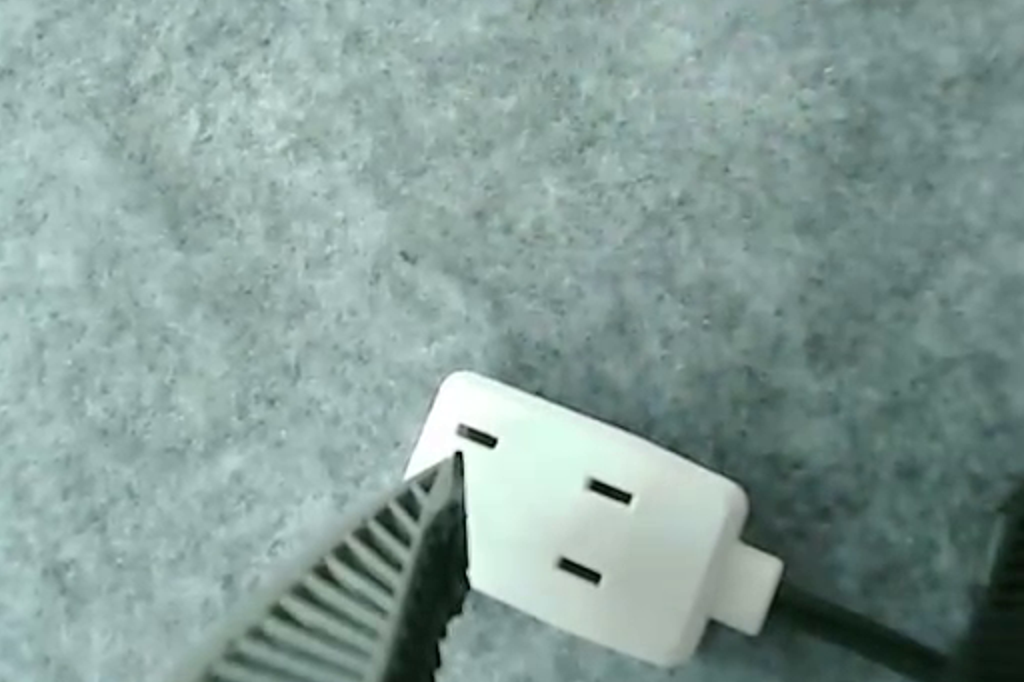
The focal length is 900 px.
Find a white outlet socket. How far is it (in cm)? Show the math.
Pixel: (589, 525)
Opposite edges: (412, 458), (769, 601)
Span in pixels = sqrt((769 - 412)^2 + (601 - 458)^2) = 385 px
True span ≈ 5.7 cm
Distance from the camera = focal length * true span / span in pixels = 900 * 5.7 / 385 = 13.3 cm
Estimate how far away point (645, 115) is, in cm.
16.3
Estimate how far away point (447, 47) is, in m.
0.176
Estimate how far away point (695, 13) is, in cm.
16.4
